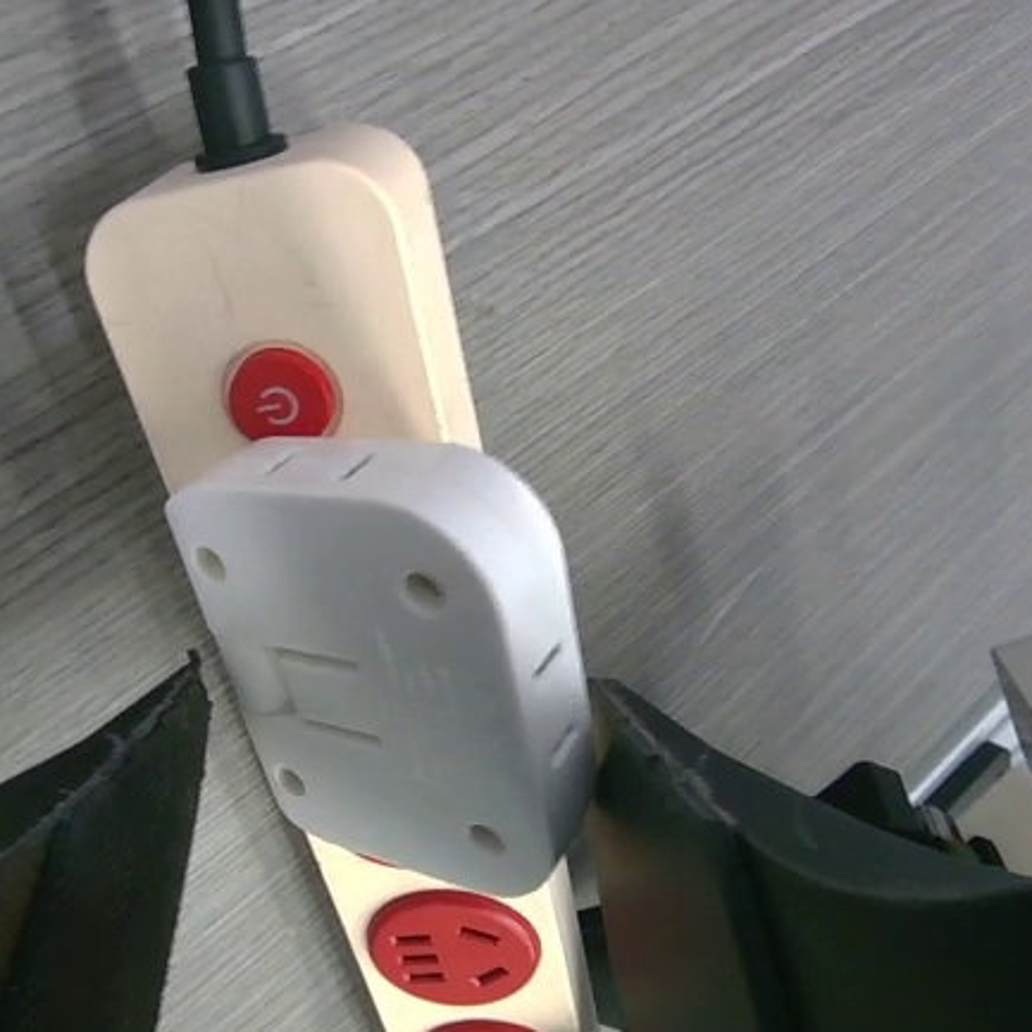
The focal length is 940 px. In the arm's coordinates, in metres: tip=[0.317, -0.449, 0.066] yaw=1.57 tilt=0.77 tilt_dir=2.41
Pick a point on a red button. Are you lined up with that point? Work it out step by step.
Red button: at (282, 389)
Spot straight below the gripper: (398, 687)
Offset right in the picture ≈ -0.017 m
Offset up in the picture ≈ 0.048 m
Picture right, in the arm's axes = (cos(yaw), sin(yaw)) = (cos(1.57), sin(1.57)) = (0.001, 1.000)
Picture up, in the arm's axes = (-sin(yaw), cos(yaw)) = (-1.000, 0.001)
Move = offset right * picture right + offset up * picture up = -0.017 * (0.001, 1.000) + 0.048 * (-1.000, 0.001) = (-0.048, -0.017) m
New position = tip + move = (0.317, -0.449) + (-0.048, -0.017) = (0.269, -0.466) m
Length of the move = sqrt((-0.048)^2 + (-0.017)^2) = 0.051 m
Lined up (within 0.02 m)? 0.051 >= 0.02, so no
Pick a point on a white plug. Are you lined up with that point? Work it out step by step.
White plug: at (382, 585)
Spot straight below the gripper: (398, 687)
Offset right in the picture ≈ -0.018 m
Offset up in the picture ≈ 0.029 m
Picture right, in the arm's axes = (cos(yaw), sin(yaw)) = (cos(1.57), sin(1.57)) = (0.001, 1.000)
Picture up, in the arm's axes = (-sin(yaw), cos(yaw)) = (-1.000, 0.001)
Move = offset right * picture right + offset up * picture up = -0.018 * (0.001, 1.000) + 0.029 * (-1.000, 0.001) = (-0.029, -0.018) m
New position = tip + move = (0.317, -0.449) + (-0.029, -0.018) = (0.288, -0.467) m
Length of the move = sqrt((-0.029)^2 + (-0.018)^2) = 0.034 m
Lined up (within 0.02 m)? 0.034 >= 0.02, so no
